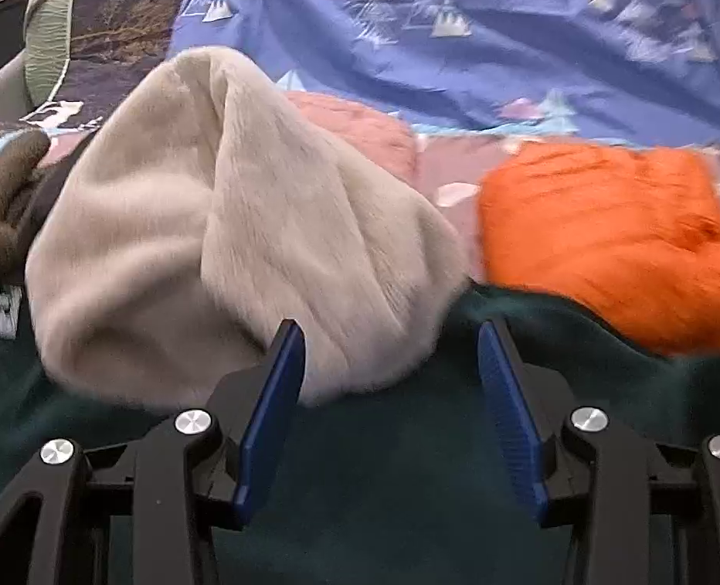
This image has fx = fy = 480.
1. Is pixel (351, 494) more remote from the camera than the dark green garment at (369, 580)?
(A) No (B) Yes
B
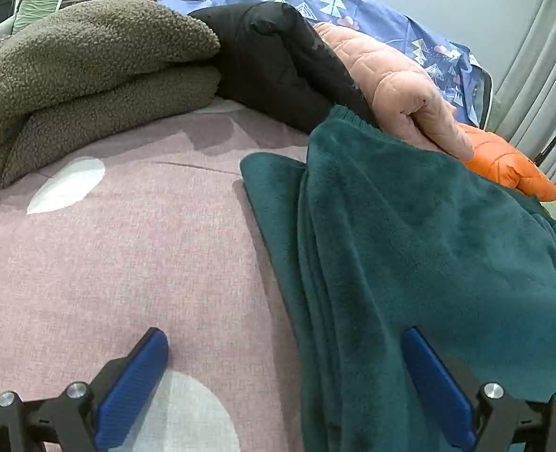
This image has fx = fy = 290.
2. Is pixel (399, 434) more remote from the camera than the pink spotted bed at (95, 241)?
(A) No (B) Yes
A
